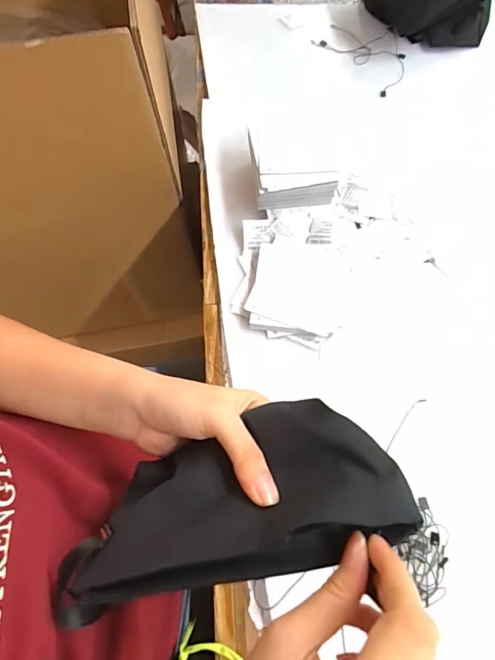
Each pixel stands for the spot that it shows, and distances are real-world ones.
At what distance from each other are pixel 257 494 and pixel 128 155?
1.408 ft

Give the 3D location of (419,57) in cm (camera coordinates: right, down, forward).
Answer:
(27.3, -43.2, 61.8)

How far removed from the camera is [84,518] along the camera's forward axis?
0.954ft

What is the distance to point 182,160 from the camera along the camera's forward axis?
1102 mm

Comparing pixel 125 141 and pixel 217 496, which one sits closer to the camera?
pixel 217 496

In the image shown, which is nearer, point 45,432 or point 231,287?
point 45,432

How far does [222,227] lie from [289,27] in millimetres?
445

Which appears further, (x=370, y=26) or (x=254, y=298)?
(x=370, y=26)

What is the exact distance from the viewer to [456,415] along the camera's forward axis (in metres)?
0.40

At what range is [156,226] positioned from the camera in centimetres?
60.4

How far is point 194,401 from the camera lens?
0.27 meters

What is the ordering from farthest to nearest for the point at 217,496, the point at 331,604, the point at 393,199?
the point at 393,199 > the point at 217,496 > the point at 331,604

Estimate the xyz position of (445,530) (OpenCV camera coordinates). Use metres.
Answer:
(0.173, 0.174, 0.356)

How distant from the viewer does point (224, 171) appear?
52.9 cm

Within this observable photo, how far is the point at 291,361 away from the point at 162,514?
9.10 inches

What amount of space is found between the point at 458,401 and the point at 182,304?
1.698 feet

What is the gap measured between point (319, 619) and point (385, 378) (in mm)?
271

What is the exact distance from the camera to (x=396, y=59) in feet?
2.03

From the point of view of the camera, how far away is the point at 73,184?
1.754 ft

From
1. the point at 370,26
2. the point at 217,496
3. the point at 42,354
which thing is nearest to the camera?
the point at 217,496

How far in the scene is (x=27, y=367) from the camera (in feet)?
0.99

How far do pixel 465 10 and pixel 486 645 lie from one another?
827mm

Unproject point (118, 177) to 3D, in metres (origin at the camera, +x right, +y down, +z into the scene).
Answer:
(-0.166, -0.198, 0.527)
